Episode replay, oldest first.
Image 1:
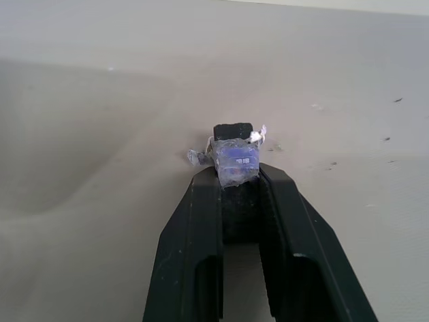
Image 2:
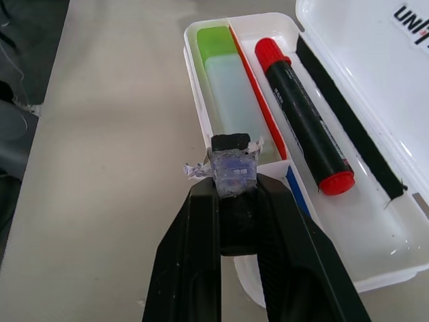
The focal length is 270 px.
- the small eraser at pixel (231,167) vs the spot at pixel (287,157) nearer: small eraser at pixel (231,167)
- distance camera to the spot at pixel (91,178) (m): 0.162
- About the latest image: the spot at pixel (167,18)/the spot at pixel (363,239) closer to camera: spot at pixel (363,239)
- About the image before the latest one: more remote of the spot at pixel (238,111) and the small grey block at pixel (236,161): spot at pixel (238,111)
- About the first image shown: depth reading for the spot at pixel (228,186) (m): 0.082
